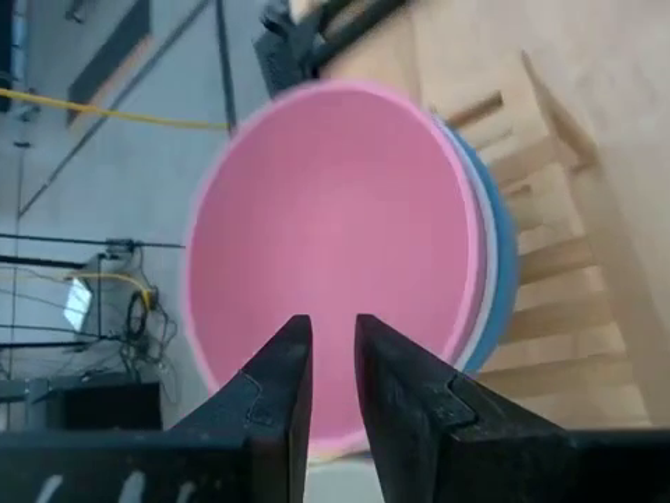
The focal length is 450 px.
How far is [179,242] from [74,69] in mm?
2546

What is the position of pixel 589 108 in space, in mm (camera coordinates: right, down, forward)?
(203, -115, 377)

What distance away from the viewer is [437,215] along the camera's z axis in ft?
0.648

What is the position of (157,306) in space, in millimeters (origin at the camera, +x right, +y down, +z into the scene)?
(-976, 302, 2402)

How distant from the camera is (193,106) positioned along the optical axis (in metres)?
2.418

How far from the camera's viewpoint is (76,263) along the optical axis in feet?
9.383

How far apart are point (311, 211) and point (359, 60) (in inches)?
14.38

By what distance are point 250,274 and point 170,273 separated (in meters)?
2.280

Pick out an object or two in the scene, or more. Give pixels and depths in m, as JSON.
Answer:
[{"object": "pink bowl", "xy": [331, 239], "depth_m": 0.241}]

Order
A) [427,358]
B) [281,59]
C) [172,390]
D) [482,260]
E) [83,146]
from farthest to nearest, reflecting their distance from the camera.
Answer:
[83,146] → [172,390] → [281,59] → [482,260] → [427,358]

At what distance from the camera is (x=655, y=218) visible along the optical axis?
1.118 ft

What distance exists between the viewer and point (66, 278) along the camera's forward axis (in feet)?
9.583

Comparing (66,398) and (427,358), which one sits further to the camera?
(66,398)

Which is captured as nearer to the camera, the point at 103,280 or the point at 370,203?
the point at 370,203

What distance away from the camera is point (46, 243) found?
333.6 cm

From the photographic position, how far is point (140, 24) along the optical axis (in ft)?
9.816

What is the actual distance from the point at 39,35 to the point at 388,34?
18.258ft

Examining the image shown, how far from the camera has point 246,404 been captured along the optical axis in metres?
0.061
